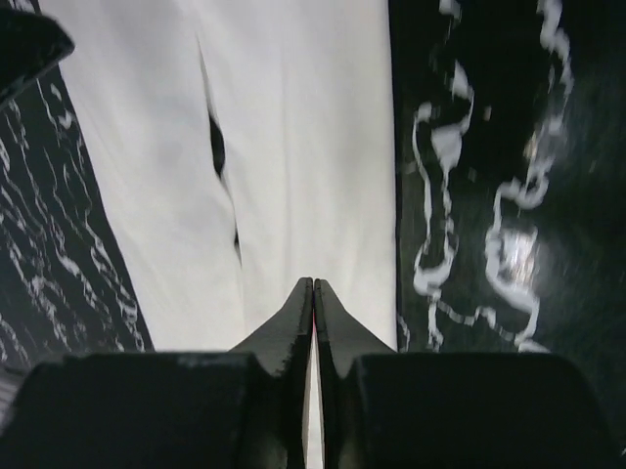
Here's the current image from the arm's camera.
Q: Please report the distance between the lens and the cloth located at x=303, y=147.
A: Approximately 8.4 inches.
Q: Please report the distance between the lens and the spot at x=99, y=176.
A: Approximately 11.5 inches.
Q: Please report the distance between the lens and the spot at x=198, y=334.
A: Approximately 12.7 inches.
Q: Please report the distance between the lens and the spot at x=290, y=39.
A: Approximately 7.6 inches.
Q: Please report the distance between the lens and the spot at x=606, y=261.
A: Approximately 7.0 inches.
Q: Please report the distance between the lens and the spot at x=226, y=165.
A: Approximately 9.5 inches.
